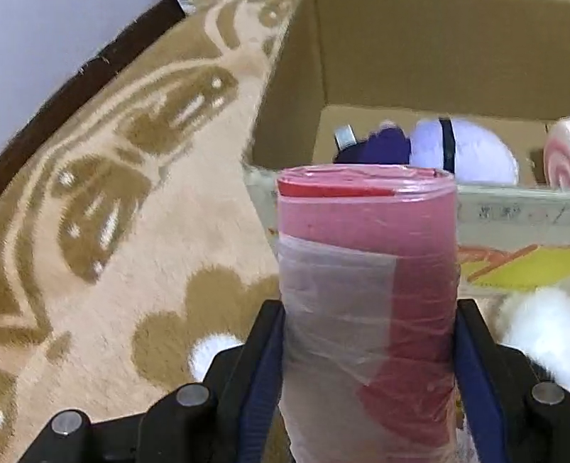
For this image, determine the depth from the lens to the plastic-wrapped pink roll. 10.6cm
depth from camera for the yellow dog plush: Not visible
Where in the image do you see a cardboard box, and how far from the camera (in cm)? <490, 49>, 23.3cm
